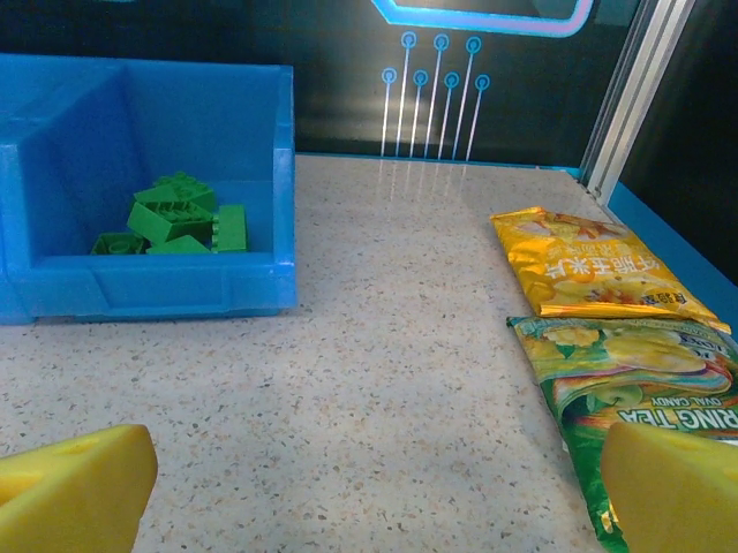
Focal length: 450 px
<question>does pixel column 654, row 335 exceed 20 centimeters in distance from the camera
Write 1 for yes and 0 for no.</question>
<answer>1</answer>
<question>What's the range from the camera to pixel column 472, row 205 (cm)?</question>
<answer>Its depth is about 45.8 centimeters.</answer>
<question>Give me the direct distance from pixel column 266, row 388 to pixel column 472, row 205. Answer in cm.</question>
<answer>approx 29.3 centimeters</answer>
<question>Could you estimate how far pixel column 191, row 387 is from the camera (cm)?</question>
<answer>Maybe 25.3 centimeters.</answer>
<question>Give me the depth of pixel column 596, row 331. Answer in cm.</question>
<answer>Its depth is about 27.7 centimeters.</answer>
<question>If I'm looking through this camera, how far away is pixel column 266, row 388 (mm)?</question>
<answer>257 millimeters, roughly.</answer>
